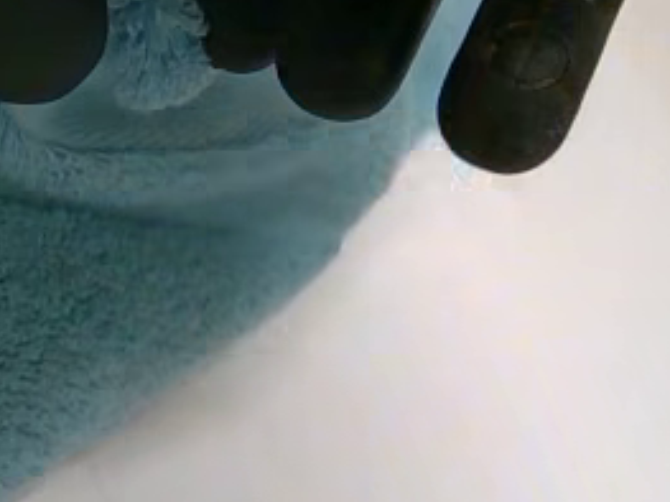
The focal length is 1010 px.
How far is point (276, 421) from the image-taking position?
0.251m

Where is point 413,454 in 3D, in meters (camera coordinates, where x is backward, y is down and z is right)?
(-0.278, 0.053, 0.020)

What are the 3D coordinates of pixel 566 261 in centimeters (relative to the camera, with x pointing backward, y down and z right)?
(-39.2, 0.3, 8.5)

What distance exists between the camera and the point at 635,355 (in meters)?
0.386

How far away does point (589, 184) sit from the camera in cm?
43.7

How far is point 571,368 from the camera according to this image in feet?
1.161

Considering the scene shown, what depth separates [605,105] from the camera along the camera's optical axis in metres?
0.483

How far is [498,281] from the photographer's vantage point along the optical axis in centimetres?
35.5

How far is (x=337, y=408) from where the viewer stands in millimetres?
269

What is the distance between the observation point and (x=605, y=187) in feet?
1.458

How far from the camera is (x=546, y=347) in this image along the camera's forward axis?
351 millimetres

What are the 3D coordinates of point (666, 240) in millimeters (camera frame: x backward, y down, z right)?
(-456, -6, 141)
